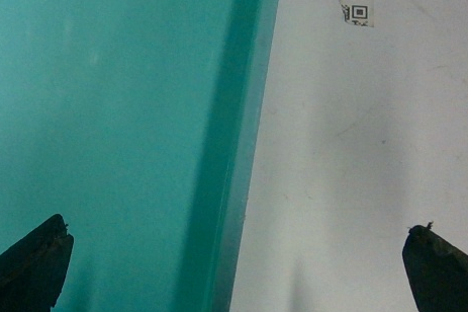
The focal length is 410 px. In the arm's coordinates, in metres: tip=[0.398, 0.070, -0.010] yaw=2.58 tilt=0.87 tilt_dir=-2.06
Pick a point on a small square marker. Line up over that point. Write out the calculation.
Small square marker: pixel (359, 12)
Spot straight below the gripper: (236, 251)
Error right in the picture ~ 0.066 m
Error up in the picture ~ 0.121 m
Picture right, in the arm's axes = (cos(yaw), sin(yaw)) = (cos(2.58), sin(2.58)) = (-0.846, 0.533)
Picture up, in the arm's axes = (-sin(yaw), cos(yaw)) = (-0.533, -0.846)
Move = error right * picture right + error up * picture up = 0.066 * (-0.846, 0.533) + 0.121 * (-0.533, -0.846) = (-0.120, -0.067) m
New position = tip + move = (0.398, 0.070) + (-0.120, -0.067) = (0.278, 0.003) m
Length of the move = sqrt((-0.120)**2 + (-0.067)**2) = 0.137 m
Lined up before the move (within 0.02 m)? 0.137 >= 0.02, so no
